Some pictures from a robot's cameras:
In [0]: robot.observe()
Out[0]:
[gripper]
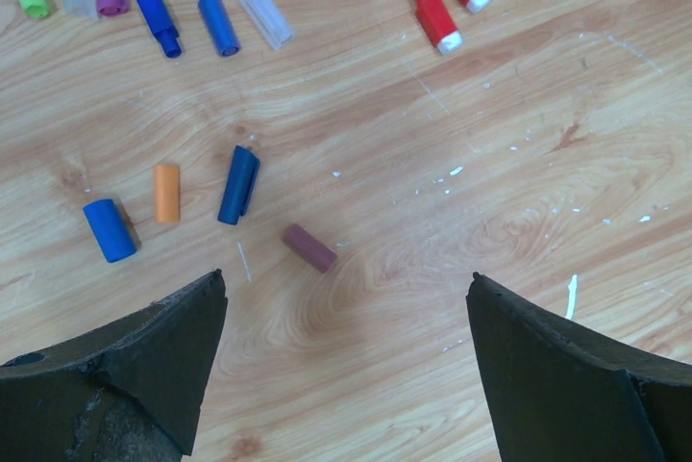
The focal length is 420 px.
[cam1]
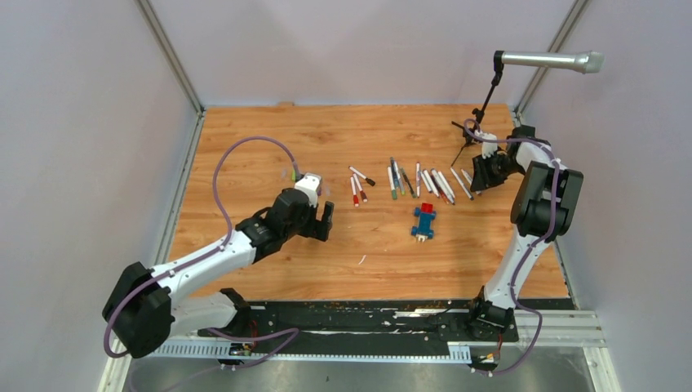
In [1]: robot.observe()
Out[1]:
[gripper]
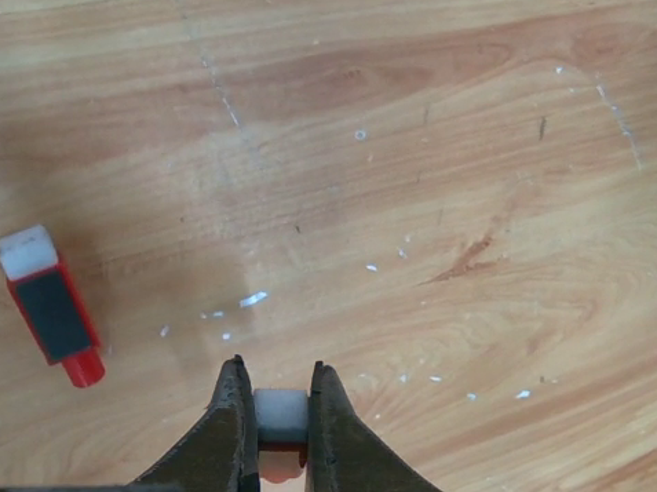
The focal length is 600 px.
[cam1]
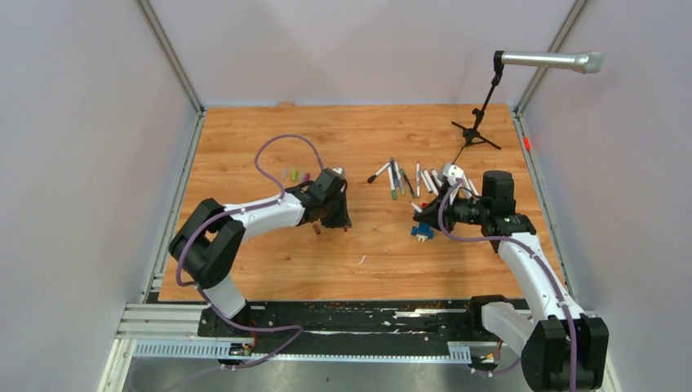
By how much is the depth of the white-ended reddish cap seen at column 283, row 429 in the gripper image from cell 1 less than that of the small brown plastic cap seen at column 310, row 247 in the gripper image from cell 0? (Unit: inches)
5
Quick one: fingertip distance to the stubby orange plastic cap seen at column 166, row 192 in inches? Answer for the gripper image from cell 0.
5
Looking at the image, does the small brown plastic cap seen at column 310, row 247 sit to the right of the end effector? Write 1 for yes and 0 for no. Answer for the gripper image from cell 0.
0
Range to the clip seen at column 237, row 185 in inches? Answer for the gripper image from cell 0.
9
